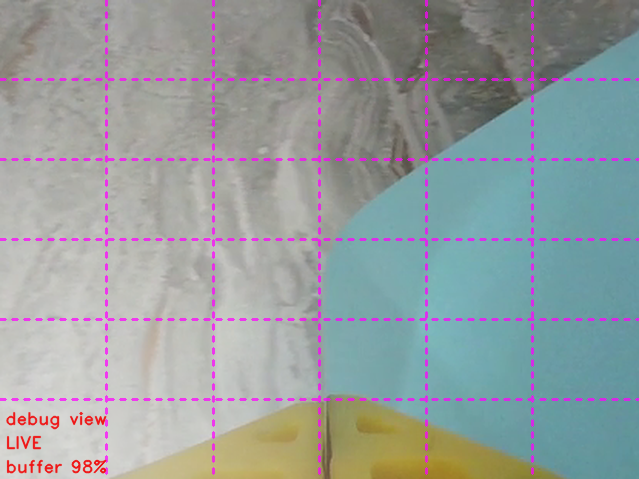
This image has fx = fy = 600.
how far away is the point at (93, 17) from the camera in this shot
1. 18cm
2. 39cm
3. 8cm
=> 1
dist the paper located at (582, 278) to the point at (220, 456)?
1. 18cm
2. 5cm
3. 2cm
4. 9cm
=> 4
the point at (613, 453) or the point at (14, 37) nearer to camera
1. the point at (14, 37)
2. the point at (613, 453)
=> 2
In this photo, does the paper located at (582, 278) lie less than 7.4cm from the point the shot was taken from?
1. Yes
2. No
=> 2
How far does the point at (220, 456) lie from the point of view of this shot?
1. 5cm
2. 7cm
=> 2
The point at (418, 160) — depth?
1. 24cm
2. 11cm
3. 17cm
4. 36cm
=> 3
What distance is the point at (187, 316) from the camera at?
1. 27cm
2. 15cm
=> 2
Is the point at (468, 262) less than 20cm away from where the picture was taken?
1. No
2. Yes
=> 2
